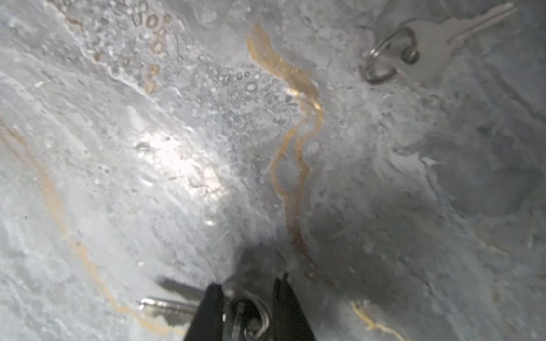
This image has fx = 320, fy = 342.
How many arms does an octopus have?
An octopus has eight arms.
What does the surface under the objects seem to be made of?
Polished stone, or a stone-look material
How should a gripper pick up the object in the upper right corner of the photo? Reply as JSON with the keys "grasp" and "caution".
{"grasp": "pinch the wide head or the attached ring", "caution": "it is thin and lies flat, so bring the fingertips down close to the surface"}
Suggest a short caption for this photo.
Gripper reaching down among keys
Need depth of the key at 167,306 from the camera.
About 11.7 cm.
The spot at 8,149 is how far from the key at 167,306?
Looks like 7.6 cm.
